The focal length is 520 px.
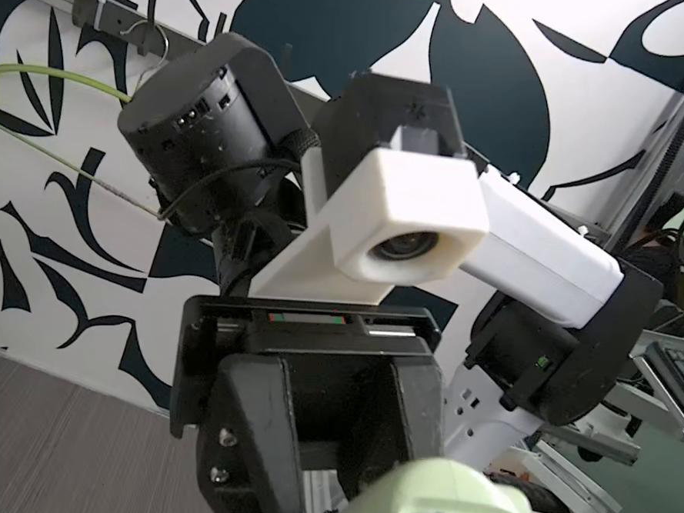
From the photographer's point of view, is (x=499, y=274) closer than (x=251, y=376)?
No

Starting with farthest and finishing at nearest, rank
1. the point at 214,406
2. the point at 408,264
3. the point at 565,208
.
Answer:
the point at 565,208, the point at 214,406, the point at 408,264

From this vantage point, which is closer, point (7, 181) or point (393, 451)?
point (393, 451)

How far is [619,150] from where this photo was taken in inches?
29.03

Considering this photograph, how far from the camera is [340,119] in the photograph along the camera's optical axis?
0.156 m

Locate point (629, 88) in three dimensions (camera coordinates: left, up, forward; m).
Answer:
(-0.340, 0.189, 0.712)

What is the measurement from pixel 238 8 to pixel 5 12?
0.282 meters

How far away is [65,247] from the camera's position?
68.3 centimetres

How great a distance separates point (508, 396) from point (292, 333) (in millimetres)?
300

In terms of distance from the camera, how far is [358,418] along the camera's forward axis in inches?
8.11

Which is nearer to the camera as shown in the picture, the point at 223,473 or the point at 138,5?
the point at 223,473

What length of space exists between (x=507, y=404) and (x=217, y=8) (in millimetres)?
511

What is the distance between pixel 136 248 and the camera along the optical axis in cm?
69.8

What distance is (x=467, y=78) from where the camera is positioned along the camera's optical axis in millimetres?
682

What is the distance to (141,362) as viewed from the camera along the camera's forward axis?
760mm

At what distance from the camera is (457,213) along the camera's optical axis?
0.446 feet

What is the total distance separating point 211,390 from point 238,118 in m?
0.111

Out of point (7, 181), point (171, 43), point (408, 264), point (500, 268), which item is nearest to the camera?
point (408, 264)

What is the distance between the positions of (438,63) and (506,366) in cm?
37.7

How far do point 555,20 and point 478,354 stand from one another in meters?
0.417

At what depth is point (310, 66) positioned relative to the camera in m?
0.650

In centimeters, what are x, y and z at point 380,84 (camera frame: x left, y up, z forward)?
(-0.9, 4.4, 14.8)

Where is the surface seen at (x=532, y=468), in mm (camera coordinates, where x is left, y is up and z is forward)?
(-325, -353, 963)
